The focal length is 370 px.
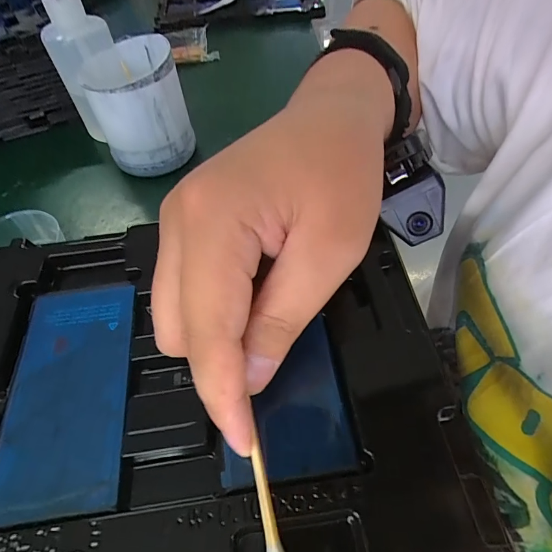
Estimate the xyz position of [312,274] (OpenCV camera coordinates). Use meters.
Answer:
(0.012, -0.001, 0.117)

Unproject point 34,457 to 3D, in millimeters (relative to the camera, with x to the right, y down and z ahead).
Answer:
(-89, 67, 136)

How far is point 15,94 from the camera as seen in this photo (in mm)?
393

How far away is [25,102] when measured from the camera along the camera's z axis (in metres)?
0.402

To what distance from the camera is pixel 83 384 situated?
15.2 centimetres

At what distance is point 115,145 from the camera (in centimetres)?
34.7

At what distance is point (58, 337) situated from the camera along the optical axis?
166mm

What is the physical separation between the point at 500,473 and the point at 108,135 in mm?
392

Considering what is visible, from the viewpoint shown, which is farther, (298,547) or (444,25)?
(444,25)

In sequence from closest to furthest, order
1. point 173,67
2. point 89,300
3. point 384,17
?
1. point 89,300
2. point 384,17
3. point 173,67

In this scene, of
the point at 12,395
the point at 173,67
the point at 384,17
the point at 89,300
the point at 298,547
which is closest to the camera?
the point at 298,547

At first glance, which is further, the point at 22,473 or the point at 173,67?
the point at 173,67

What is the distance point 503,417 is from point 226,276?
18.6 cm

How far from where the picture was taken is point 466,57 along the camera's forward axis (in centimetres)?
19.6

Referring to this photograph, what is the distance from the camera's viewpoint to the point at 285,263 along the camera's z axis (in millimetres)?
118

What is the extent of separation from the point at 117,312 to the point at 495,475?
22.3cm

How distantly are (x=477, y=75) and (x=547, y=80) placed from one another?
36mm

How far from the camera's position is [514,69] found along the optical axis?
0.577 feet

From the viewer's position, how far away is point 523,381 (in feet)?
0.582

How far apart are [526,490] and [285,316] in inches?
7.18

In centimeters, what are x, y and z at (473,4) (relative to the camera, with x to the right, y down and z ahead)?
(9.9, -13.6, 18.4)

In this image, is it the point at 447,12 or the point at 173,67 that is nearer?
the point at 447,12
